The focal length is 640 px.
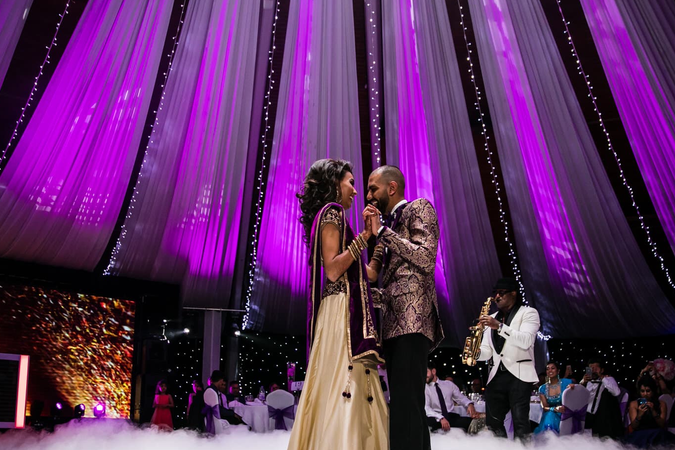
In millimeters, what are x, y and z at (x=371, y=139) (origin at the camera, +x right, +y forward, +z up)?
(402, 7645, 1012)

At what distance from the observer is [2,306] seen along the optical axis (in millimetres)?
9389

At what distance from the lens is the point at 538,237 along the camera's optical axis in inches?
322

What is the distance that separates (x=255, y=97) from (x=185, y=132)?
0.81 metres

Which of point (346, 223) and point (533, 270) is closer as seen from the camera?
point (346, 223)

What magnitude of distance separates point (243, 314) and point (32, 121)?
18.8ft

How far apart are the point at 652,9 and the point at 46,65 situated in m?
5.61

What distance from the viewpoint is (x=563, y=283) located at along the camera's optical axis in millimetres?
9000

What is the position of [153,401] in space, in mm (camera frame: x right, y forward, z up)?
(-2774, 9624, -2676)

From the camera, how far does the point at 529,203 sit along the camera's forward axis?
754 centimetres

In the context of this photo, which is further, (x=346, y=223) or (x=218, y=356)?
(x=218, y=356)

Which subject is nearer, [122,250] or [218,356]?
[122,250]

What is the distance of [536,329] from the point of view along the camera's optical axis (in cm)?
404

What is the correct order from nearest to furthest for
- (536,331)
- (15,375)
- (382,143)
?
(536,331) → (15,375) → (382,143)

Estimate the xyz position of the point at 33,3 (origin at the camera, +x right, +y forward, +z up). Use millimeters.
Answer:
(-2655, 5715, 1933)

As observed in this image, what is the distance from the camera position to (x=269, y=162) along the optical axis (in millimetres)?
7882

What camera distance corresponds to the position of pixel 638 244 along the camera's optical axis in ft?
32.6

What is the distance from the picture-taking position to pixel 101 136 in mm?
6277

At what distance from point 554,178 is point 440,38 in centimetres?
216

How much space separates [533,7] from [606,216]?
297 cm

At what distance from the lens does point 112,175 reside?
6.85 m

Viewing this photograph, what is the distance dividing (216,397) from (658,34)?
563 centimetres

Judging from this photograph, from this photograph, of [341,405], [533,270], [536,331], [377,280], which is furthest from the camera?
[533,270]
